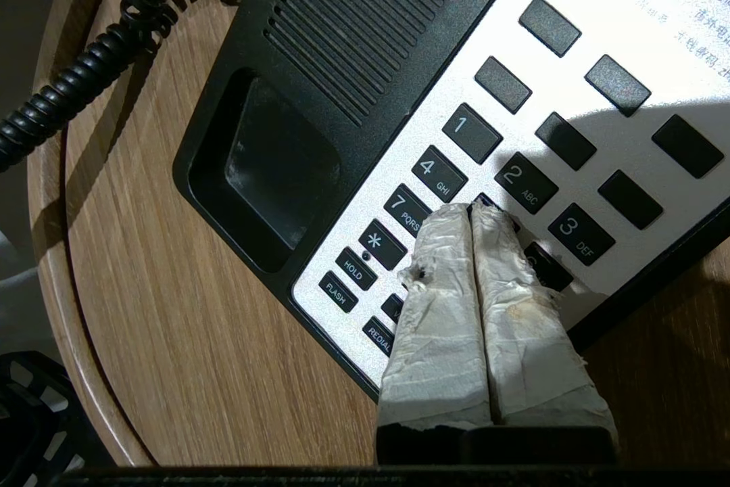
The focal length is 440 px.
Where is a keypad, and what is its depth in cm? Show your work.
Location: (520, 178)
Endpoints: (505, 165), (545, 201)
Size in the image = sqrt((545 - 505)^2 + (201 - 165)^2) = 54 px
Physical size ≈ 1.5 cm
Depth = focal length * physical size / size in the image = 440 * 1.5 / 54 = 12.2 cm
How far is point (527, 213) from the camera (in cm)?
12.3
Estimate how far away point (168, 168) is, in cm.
19.5
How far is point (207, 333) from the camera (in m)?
0.21
